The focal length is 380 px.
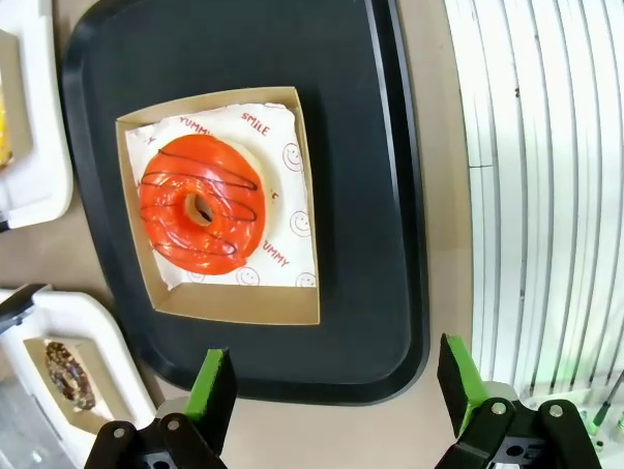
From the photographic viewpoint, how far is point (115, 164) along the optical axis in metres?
0.279

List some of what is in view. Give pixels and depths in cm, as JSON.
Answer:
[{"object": "black tray", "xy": [368, 245], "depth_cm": 25.0}, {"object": "red-iced donut", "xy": [201, 209], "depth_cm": 24.3}]

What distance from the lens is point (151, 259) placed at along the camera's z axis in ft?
0.869

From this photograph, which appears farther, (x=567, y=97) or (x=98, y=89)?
(x=98, y=89)

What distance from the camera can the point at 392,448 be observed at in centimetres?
30.3

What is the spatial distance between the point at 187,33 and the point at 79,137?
132 mm

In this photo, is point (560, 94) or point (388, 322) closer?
point (560, 94)

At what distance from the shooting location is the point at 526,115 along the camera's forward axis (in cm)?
20.1

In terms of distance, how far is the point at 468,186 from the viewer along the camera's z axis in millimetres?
223

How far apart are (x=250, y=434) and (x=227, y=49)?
13.68 inches

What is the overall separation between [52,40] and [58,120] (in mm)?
76

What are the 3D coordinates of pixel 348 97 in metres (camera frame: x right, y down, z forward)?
(0.023, -0.085, 0.223)

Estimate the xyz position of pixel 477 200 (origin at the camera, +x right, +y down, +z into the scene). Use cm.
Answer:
(10.6, -2.2, 22.5)

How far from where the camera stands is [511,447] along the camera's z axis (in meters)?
0.080

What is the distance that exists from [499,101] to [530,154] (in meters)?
0.039

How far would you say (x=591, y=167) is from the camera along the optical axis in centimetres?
19.8

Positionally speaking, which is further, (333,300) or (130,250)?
(130,250)

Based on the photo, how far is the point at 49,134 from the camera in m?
0.280
